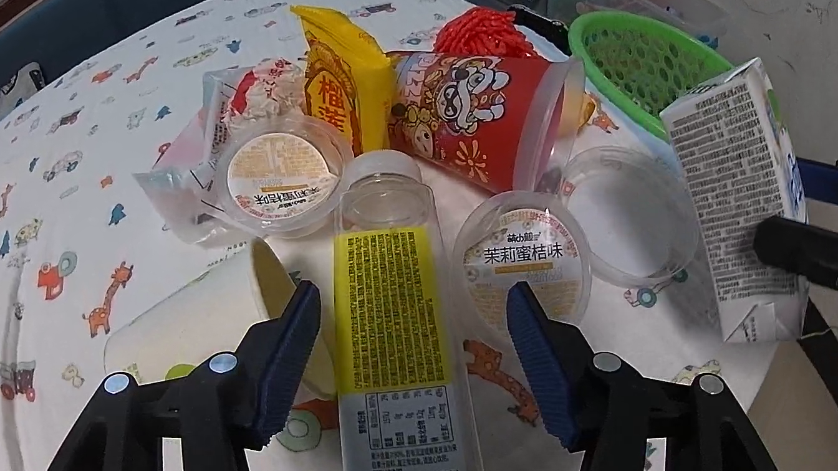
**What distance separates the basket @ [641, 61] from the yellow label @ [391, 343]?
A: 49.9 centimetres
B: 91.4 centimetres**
A

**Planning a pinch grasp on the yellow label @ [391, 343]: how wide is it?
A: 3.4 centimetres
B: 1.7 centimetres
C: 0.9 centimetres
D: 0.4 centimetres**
A

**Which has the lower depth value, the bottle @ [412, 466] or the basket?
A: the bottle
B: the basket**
A

